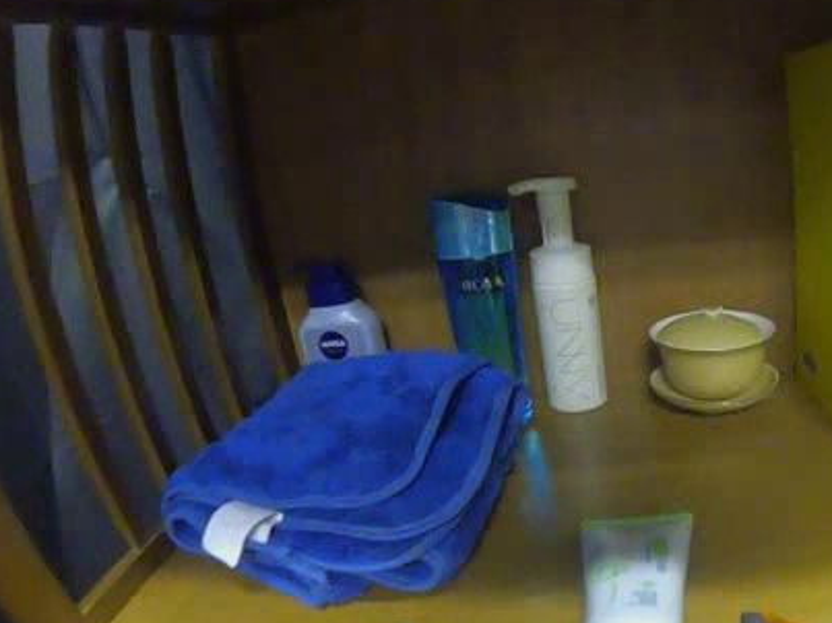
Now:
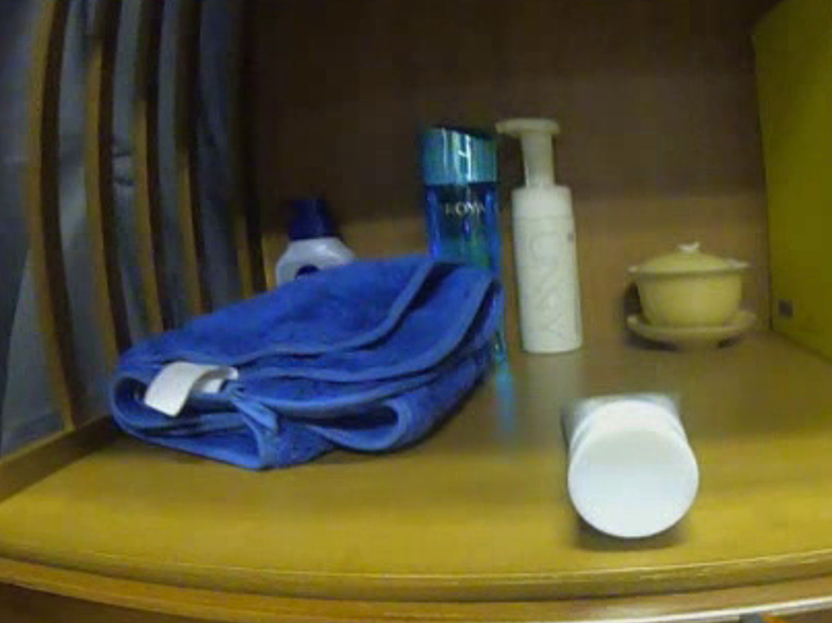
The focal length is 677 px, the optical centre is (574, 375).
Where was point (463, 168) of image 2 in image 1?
[477, 241]
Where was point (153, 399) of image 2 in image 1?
[210, 546]
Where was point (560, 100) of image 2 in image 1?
[576, 136]
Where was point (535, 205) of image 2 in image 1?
[555, 269]
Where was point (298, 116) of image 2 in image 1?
[299, 163]
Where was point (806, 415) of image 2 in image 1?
[807, 544]
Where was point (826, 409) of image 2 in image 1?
[828, 534]
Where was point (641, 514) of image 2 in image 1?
out of view
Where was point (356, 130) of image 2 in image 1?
[361, 178]
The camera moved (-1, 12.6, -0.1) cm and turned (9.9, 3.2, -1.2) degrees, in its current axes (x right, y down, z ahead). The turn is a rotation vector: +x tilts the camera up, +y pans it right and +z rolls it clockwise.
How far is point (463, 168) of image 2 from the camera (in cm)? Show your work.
In image 1: (477, 241)
Lens distortion: too large to triangulate
Depth by eye ≈ 41.7 cm
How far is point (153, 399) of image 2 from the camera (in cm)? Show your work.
In image 1: (210, 546)
Lens distortion: too large to triangulate
Depth by eye ≈ 25.6 cm
